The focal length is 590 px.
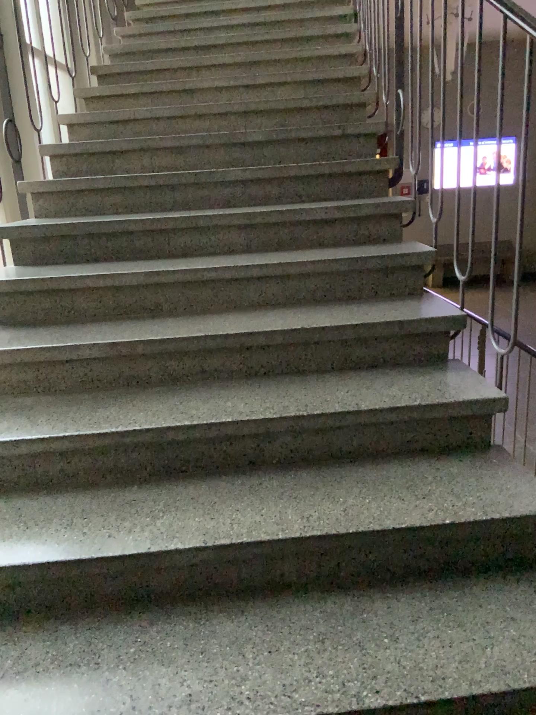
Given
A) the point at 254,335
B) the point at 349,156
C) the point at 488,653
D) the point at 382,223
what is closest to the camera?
the point at 488,653

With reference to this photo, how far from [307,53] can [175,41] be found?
94cm

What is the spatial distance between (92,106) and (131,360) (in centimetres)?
206

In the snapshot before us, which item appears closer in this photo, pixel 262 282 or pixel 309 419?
pixel 309 419

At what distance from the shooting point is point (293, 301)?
206 cm

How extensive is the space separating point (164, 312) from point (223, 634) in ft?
3.63

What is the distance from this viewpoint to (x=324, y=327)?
5.96 ft

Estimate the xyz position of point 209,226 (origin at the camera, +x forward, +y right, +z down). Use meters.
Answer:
(2.35, -0.23, -0.49)

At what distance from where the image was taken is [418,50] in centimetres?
209

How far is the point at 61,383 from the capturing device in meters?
1.81

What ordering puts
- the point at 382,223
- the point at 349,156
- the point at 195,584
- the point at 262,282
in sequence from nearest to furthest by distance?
the point at 195,584
the point at 262,282
the point at 382,223
the point at 349,156

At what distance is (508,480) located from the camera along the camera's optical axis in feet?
4.74

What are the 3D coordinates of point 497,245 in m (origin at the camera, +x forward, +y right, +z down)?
(1.63, 0.64, -0.29)

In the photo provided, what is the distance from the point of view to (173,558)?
1297 mm

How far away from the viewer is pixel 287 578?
1.35 meters

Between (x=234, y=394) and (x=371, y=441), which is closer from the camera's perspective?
(x=371, y=441)

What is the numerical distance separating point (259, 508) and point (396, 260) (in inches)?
42.6

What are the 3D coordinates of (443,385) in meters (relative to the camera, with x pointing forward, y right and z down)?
(1.66, 0.50, 0.10)

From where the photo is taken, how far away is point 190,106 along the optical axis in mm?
3100

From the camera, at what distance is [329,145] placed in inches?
107

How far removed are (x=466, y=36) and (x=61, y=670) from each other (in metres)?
1.91

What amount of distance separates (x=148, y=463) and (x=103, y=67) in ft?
9.67

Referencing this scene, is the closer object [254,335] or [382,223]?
[254,335]
